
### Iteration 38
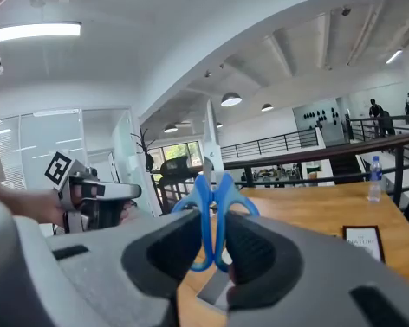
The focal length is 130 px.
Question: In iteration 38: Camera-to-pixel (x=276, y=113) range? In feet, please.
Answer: about 18.0ft

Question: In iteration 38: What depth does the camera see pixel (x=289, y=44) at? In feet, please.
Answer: about 8.1ft


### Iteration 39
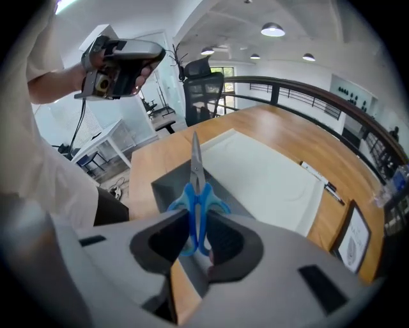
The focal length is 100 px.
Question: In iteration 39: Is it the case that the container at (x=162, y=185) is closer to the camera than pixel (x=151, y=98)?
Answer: yes

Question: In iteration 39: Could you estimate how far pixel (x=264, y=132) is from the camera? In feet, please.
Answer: about 1.2ft

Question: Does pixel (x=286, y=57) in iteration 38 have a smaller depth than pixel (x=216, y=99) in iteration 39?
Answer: no

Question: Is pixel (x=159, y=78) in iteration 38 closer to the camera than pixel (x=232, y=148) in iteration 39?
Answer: no

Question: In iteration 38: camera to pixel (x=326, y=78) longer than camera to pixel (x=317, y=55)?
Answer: yes

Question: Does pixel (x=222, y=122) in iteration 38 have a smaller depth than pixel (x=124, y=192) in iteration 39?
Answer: no

